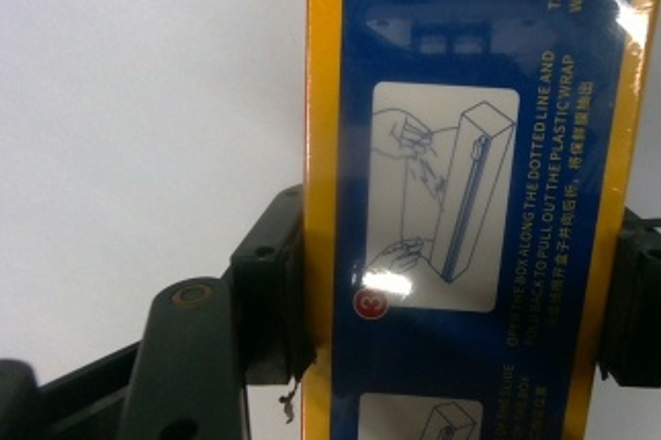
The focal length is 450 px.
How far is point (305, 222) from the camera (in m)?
0.08
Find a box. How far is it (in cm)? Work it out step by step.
Pixel: (477, 46)
Endpoints: (307, 192), (622, 195)
Size in the image = sqrt((622 - 307)**2 + (195 - 192)**2) = 315 px
True size ~ 5.3 cm
Distance from the camera = focal length * true size / size in the image = 450 * 5.3 / 315 = 7.6 cm
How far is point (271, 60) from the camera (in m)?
0.12
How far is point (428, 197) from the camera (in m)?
0.07
